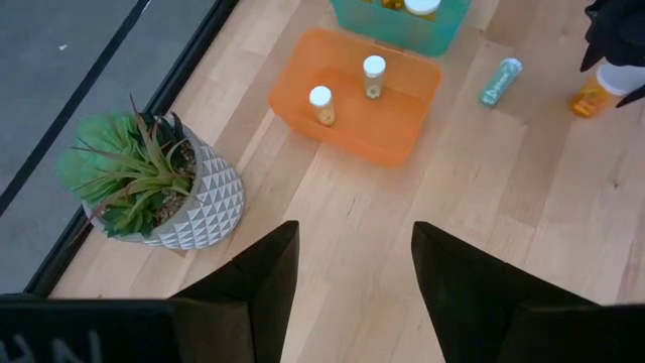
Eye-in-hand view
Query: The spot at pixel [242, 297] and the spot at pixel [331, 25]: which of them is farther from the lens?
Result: The spot at pixel [331, 25].
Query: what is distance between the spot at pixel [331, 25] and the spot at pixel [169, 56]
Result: Roughly 140.9 cm.
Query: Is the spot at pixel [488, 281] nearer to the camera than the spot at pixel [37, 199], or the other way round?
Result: The spot at pixel [488, 281].
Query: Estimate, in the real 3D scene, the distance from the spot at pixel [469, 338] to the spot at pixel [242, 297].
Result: Roughly 4.9 cm.
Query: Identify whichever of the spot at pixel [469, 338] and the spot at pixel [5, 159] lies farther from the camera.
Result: The spot at pixel [5, 159].
